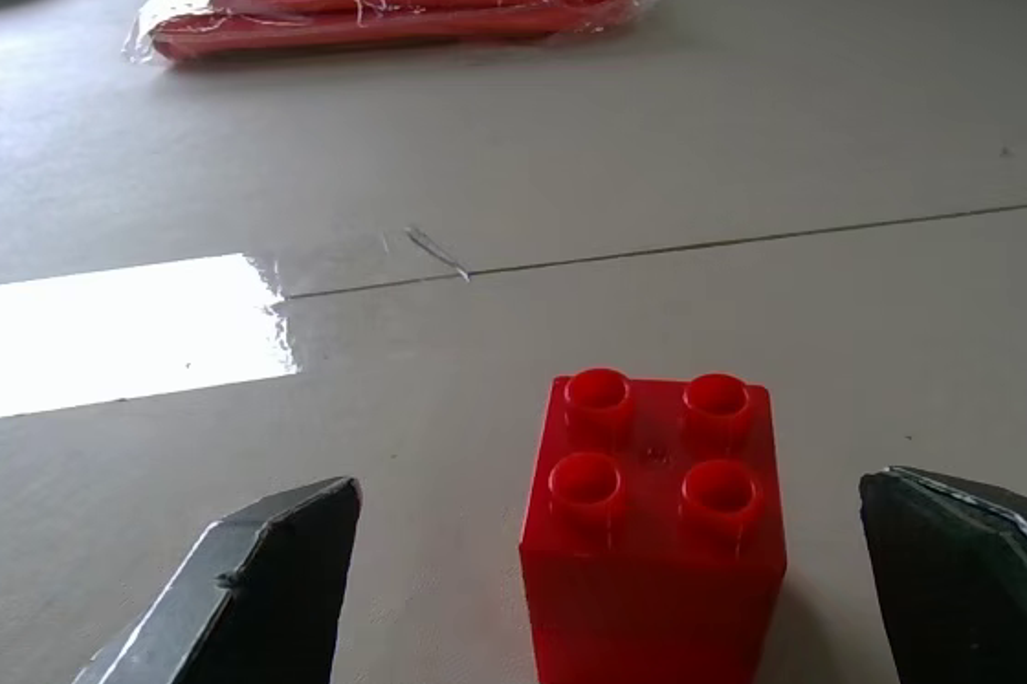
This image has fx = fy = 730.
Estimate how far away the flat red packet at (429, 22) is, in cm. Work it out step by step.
Real span ≈ 21.1 cm
Edges: (134, 22), (626, 22)
Span in the image = 626 - 134 = 492 px
Distance = focal length · real span / span in the image = 730 · 21.1 / 492 = 31.3 cm
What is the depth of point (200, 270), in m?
0.205
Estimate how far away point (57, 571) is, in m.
0.136
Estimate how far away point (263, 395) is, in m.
0.168
